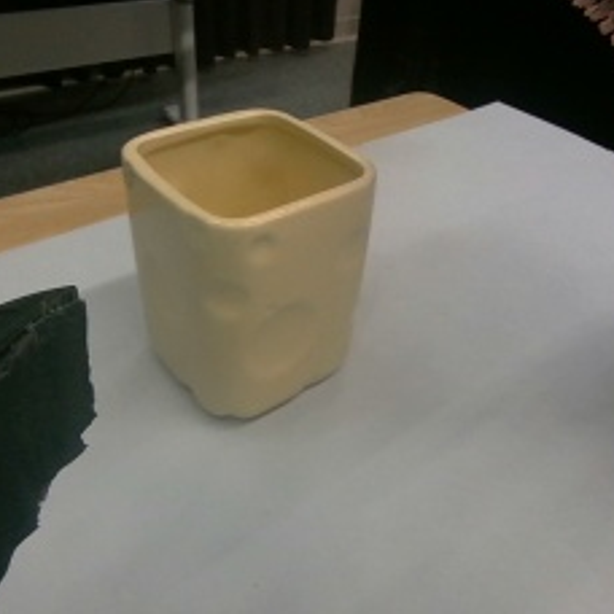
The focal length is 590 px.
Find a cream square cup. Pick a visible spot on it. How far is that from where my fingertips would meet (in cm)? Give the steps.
Where the fingertips would meet: at (370, 330), depth: about 11.4 cm
Cream square cup: at (251, 189), depth: about 29.0 cm
Ahead = object depth - fingertip depth = 29.0 - 11.4 = 17.6 cm
Right of the fingertips: about -4.4 cm
Down from the fingertips: about -5.8 cm
Distance = sqrt(ahead^2 + right^2 + down^2) = sqrt(17.6^2 + (-4.4)^2 + (-5.8)^2) = 19.0 cm
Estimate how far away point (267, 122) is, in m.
0.270
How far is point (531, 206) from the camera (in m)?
0.447
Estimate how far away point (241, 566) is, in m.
0.219
